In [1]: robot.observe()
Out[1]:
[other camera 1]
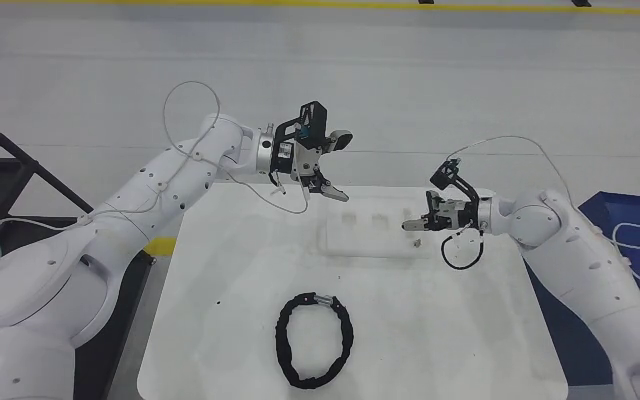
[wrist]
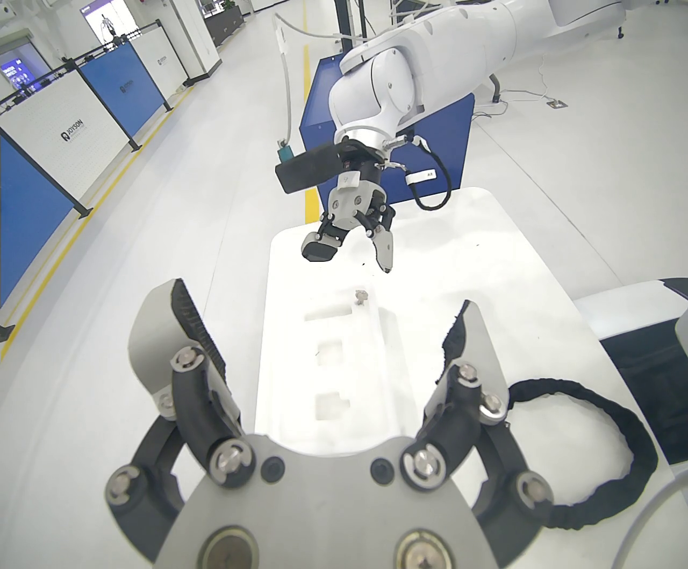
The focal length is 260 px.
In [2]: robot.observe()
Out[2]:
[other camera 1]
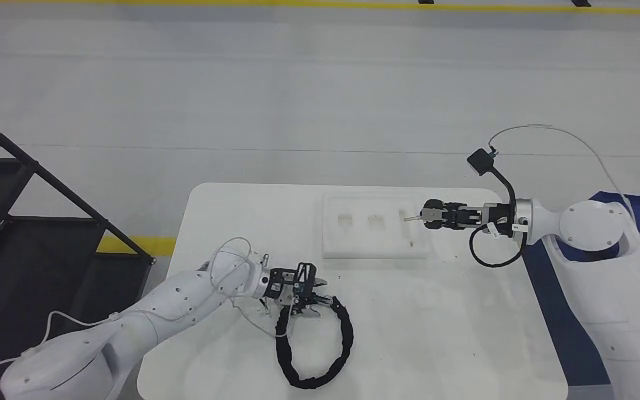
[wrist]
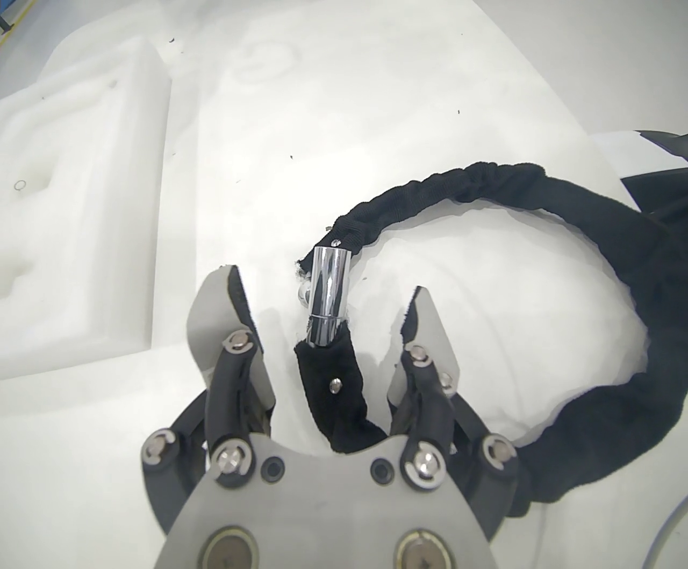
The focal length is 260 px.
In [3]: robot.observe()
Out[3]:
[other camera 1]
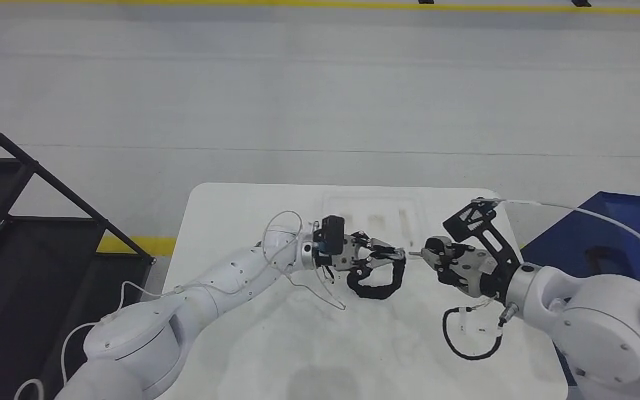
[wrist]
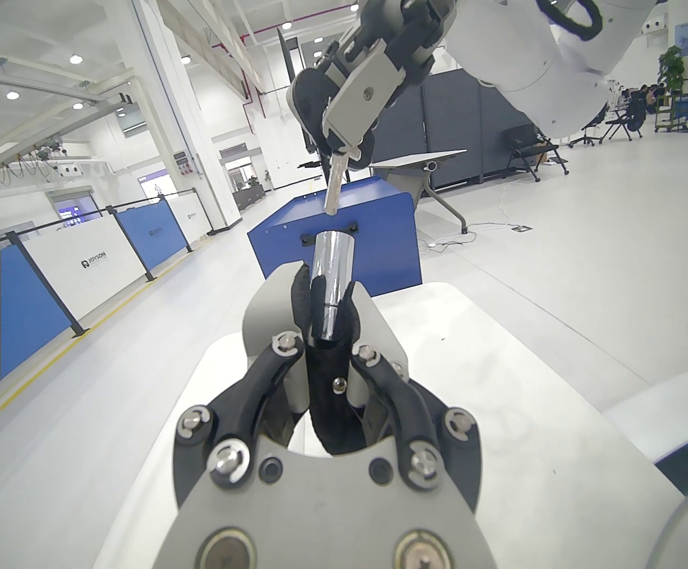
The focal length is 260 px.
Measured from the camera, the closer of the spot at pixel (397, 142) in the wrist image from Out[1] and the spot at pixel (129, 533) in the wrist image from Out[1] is the spot at pixel (129, 533) in the wrist image from Out[1].
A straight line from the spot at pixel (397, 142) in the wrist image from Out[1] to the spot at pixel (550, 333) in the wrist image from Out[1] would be forty centimetres long.
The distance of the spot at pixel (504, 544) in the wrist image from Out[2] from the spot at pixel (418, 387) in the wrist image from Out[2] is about eleven centimetres.
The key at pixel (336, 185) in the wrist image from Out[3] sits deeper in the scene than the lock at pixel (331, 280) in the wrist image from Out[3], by three centimetres.
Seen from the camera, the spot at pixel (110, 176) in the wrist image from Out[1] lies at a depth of three hundred ten centimetres.
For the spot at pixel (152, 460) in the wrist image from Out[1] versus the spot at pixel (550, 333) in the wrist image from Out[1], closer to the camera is the spot at pixel (152, 460) in the wrist image from Out[1].
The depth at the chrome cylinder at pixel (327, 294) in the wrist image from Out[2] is eleven centimetres.
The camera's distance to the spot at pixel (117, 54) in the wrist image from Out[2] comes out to twenty-three centimetres.
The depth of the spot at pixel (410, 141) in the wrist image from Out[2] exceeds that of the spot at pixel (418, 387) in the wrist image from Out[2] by twelve centimetres.
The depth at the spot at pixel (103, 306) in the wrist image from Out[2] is fourteen centimetres.
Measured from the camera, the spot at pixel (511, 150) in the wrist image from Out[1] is one hundred sixty-eight centimetres away.
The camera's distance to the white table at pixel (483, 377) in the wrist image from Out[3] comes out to thirty-five centimetres.
